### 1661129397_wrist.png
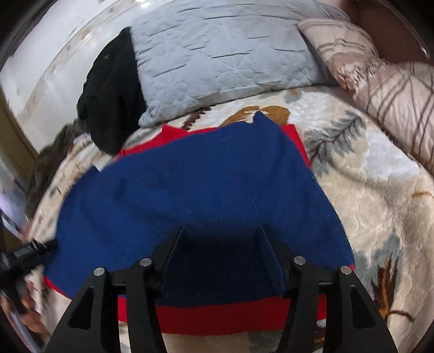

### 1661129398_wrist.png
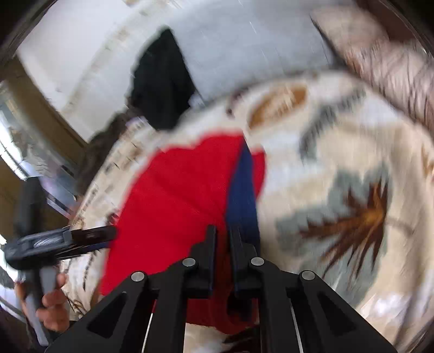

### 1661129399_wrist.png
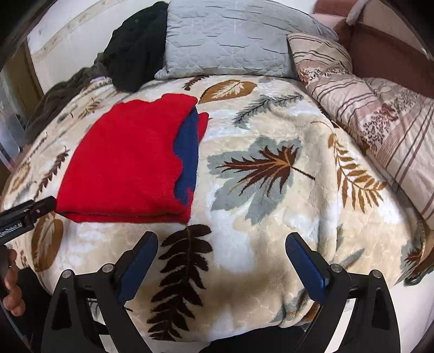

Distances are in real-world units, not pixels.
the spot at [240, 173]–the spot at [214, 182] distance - 0.035 metres
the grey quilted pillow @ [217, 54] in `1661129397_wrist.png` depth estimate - 0.265 metres
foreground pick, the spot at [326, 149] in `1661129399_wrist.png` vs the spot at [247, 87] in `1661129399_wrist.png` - the spot at [326, 149] in `1661129399_wrist.png`
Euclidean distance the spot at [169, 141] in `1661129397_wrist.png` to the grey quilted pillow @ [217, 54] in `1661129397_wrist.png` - 0.214 metres
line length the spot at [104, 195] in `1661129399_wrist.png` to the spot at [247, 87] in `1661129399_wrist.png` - 0.398 metres
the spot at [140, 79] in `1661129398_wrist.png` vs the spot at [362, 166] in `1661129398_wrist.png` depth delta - 0.366 metres
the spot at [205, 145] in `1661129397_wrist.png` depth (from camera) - 0.184 metres
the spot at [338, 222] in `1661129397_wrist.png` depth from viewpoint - 0.100 metres
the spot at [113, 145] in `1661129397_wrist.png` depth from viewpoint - 0.332 metres
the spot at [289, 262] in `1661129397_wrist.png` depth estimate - 0.073 metres
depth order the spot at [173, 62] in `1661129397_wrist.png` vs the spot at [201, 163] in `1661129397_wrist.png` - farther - the spot at [173, 62] in `1661129397_wrist.png`
